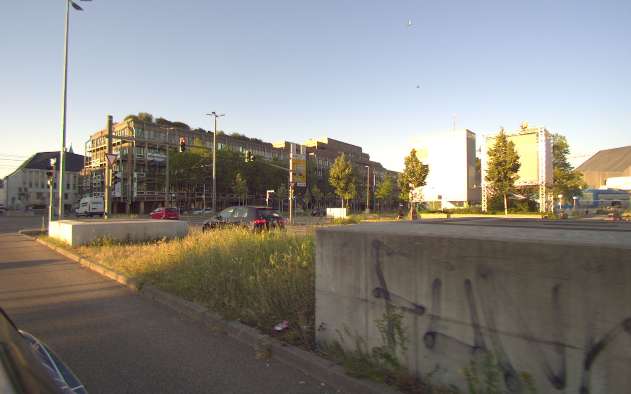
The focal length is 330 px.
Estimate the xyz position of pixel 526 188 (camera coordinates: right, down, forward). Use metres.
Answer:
(22.87, -0.77, 34.73)

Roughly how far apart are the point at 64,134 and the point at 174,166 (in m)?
51.9

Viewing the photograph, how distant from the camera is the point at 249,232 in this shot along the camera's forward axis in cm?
886

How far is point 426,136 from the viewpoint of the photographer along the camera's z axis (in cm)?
5494

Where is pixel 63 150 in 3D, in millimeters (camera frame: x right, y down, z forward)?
(-15025, -2667, 19980)

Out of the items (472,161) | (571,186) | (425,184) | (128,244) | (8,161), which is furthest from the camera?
(571,186)

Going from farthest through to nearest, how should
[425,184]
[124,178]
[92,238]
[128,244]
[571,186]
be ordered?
[571,186] → [124,178] → [425,184] → [128,244] → [92,238]

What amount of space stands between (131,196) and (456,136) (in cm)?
6704

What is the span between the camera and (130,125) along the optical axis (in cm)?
7337

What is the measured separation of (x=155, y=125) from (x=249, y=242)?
80817 millimetres

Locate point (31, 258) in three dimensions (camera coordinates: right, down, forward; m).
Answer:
(-7.60, 1.67, 8.92)

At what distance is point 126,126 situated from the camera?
239 ft

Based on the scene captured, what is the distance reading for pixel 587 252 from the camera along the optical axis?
181cm

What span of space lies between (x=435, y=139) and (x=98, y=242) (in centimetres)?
5225

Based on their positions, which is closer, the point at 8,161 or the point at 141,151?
the point at 8,161

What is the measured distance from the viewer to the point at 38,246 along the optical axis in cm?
1134

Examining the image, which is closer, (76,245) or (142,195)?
(76,245)

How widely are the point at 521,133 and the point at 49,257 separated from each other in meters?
35.8

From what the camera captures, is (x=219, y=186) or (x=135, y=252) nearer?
(x=135, y=252)

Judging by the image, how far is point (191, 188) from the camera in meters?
78.1

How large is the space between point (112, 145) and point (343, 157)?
6795 centimetres

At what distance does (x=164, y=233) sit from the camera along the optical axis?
475 inches

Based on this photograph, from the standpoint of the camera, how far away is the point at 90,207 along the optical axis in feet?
149
